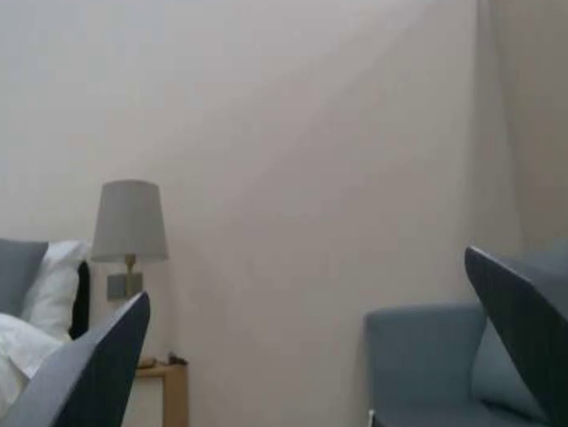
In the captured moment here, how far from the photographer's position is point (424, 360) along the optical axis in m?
1.581

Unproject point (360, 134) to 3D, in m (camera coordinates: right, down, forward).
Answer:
(0.362, -0.282, 1.903)

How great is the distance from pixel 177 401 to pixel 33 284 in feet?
2.321

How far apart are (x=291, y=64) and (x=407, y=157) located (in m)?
0.653

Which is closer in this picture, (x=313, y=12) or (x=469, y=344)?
(x=469, y=344)

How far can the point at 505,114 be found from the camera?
6.126 ft

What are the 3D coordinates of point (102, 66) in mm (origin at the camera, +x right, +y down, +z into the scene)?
(-925, -561, 2003)

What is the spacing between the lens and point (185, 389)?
169.9cm

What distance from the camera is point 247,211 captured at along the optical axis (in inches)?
74.03

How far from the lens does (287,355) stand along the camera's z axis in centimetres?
177.7

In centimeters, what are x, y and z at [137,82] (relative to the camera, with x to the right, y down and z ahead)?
(-73.9, -49.3, 198.5)

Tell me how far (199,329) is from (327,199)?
0.744 m

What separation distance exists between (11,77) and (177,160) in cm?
94.6

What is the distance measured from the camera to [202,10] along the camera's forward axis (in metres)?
2.013

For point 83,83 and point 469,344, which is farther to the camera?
point 83,83

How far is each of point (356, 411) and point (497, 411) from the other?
1.987 feet

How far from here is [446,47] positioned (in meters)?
1.934

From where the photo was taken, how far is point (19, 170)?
1949mm

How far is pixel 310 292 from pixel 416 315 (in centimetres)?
46.4

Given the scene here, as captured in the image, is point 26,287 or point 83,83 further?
point 83,83

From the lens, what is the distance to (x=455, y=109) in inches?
74.71
